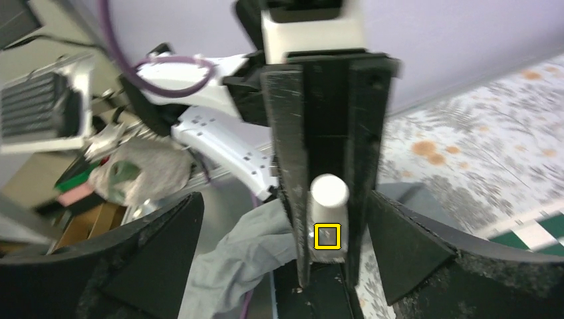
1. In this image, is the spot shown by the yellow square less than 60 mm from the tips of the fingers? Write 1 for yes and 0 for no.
1
